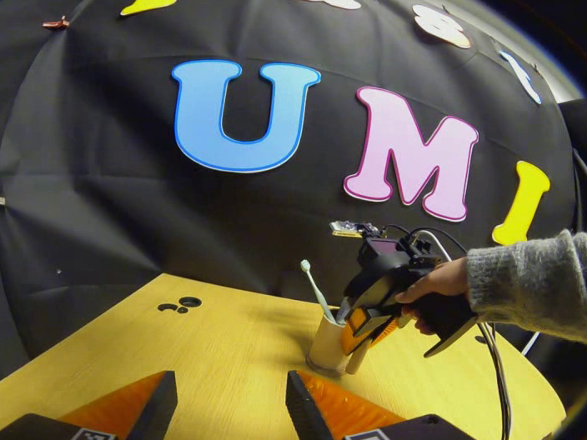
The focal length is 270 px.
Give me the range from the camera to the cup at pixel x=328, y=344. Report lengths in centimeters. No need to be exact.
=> ~40 cm.
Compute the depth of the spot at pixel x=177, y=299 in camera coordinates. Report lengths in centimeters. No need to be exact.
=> ~55 cm.
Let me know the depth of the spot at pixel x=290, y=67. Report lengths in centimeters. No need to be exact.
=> ~53 cm.
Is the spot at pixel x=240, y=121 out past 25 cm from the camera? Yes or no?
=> Yes.
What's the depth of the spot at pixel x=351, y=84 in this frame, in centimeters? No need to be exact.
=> ~55 cm.
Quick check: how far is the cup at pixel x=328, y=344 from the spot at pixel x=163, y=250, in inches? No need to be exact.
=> ~19 in.
